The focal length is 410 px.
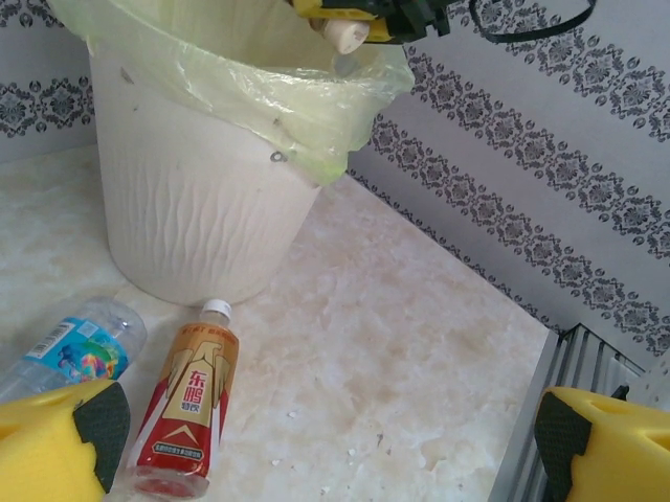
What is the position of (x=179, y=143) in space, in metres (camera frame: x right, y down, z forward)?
(-0.113, -0.084, 0.312)

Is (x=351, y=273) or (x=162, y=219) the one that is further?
(x=351, y=273)

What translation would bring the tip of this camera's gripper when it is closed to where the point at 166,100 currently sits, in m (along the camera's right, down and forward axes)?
(-0.114, -0.143, 0.195)

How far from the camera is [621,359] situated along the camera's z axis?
0.70m

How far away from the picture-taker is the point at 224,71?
0.874 ft

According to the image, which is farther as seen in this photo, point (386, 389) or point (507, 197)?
point (507, 197)

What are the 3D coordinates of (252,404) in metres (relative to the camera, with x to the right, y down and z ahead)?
(-0.077, 0.155, 0.424)

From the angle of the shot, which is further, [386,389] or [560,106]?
[560,106]

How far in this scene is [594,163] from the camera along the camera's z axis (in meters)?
0.62

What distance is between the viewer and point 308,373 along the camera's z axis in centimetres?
47.2

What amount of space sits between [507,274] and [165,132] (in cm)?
66.6

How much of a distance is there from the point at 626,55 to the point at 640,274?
325 mm

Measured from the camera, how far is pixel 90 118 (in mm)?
577

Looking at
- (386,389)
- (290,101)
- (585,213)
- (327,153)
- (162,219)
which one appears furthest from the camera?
(585,213)

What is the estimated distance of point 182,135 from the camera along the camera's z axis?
30.7 centimetres

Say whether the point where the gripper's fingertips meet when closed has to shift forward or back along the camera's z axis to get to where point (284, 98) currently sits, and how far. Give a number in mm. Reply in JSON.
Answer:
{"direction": "forward", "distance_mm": 194}

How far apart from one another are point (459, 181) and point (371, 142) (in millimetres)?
190

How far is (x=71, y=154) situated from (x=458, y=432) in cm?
63.4

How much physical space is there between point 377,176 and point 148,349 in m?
0.58

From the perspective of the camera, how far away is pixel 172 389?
1.123 feet

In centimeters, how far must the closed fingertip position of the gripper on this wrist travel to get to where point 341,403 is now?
39.0

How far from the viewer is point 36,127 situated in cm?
52.8

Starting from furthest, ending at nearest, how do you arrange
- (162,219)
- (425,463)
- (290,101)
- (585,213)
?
(585,213), (425,463), (162,219), (290,101)

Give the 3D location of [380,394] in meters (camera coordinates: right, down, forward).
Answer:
(0.062, 0.165, 0.484)

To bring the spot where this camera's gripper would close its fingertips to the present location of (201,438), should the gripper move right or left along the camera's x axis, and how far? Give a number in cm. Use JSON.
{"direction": "left", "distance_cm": 10.0}

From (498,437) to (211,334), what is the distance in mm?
370

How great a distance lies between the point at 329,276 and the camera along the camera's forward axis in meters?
0.59
